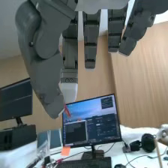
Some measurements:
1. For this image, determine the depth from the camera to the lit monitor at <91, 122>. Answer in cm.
97.1 cm.
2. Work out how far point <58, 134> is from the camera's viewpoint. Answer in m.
2.399 m.
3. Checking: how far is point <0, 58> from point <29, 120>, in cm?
186.6 cm.
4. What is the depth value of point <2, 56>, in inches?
126.0 in.
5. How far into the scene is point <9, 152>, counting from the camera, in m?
0.900 m.
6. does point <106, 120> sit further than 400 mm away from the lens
Yes.
